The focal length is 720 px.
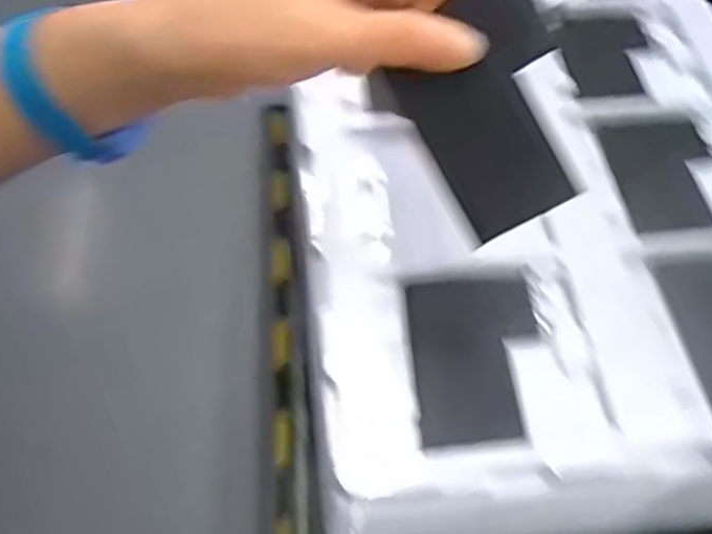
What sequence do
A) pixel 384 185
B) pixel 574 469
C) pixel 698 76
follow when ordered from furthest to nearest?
1. pixel 698 76
2. pixel 384 185
3. pixel 574 469

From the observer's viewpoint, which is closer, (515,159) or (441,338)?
(441,338)

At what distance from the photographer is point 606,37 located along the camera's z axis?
46.9 cm

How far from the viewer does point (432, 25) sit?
0.26 meters

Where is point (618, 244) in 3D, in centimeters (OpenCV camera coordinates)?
(13.6, -1.2, 37.3)

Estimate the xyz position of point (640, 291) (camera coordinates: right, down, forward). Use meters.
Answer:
(0.142, 0.012, 0.359)

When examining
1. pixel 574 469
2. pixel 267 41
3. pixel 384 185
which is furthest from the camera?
pixel 384 185

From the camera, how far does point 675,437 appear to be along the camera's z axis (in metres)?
0.31

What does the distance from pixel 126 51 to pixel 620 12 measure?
1.125ft

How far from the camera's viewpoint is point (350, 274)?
357mm

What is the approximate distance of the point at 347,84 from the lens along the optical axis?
1.351 feet

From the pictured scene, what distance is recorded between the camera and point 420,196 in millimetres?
414

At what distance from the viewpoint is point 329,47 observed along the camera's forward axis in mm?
265

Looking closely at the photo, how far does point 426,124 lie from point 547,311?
0.429ft

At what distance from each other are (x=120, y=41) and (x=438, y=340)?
18.8 centimetres

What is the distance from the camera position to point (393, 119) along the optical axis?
1.338 ft

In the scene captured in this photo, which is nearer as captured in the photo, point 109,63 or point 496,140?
point 109,63

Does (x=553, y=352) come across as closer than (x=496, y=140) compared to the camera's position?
Yes

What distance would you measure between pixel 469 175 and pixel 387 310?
0.378 feet

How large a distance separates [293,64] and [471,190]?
18.0 centimetres

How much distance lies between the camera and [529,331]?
34.3 cm

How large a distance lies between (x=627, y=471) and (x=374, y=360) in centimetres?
11.9

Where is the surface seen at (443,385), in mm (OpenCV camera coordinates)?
(40, 54, 328)
